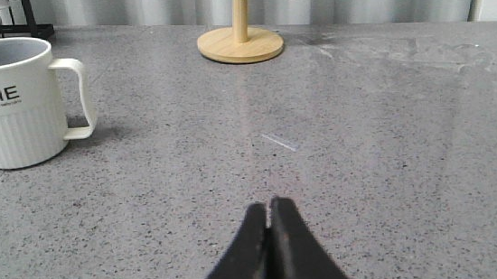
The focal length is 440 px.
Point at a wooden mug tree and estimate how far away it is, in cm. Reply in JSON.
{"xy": [239, 42], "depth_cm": 64.8}
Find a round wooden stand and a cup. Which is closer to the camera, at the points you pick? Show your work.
Round wooden stand: pixel (218, 45), depth ≈ 64.0 cm
Cup: pixel (25, 129), depth ≈ 37.9 cm
Comparison: 37.9 < 64.0
Answer: cup
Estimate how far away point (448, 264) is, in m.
0.290
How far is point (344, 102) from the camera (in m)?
0.502
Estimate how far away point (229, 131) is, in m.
0.448
